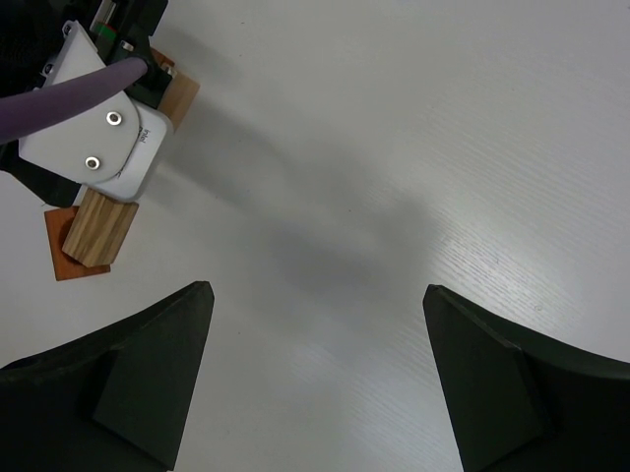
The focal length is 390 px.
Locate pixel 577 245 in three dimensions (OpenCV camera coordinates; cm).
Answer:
(17.8, 0.3, 26.8)

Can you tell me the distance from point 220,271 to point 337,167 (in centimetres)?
12.8

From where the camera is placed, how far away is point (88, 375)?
72 millimetres

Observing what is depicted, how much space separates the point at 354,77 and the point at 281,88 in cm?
5.8

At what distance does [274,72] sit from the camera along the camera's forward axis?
30.3 centimetres

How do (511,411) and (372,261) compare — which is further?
(372,261)

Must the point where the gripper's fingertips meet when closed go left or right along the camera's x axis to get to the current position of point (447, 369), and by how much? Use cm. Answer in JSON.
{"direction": "right", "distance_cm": 4.3}

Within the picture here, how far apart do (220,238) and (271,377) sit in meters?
0.12

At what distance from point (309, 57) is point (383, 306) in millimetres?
200

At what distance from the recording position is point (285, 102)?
30.3cm

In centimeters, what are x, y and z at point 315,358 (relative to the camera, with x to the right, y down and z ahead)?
(-0.5, 9.4, 30.8)

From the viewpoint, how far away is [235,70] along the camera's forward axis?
30.9cm

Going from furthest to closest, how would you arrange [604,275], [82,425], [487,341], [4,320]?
1. [4,320]
2. [604,275]
3. [487,341]
4. [82,425]

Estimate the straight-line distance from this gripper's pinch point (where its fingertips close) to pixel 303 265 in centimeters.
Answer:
15.8

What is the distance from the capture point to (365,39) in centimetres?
28.9

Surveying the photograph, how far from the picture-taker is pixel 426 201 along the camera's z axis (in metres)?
0.29

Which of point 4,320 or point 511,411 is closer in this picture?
point 511,411

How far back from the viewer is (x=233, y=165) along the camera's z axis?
31.4 centimetres

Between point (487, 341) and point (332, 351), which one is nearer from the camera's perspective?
point (487, 341)

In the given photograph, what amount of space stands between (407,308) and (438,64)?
0.18 metres

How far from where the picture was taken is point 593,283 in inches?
10.53

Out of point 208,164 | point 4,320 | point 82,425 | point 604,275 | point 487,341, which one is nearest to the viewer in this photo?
point 82,425

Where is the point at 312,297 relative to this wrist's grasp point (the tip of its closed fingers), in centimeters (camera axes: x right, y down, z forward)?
(-0.5, 2.3, 15.8)

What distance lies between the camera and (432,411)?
0.961 feet

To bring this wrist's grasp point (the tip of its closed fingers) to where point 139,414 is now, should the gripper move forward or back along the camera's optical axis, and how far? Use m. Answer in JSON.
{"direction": "back", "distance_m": 0.057}

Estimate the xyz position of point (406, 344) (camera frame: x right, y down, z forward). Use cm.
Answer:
(6.4, 7.9, 29.4)

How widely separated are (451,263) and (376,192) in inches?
3.00
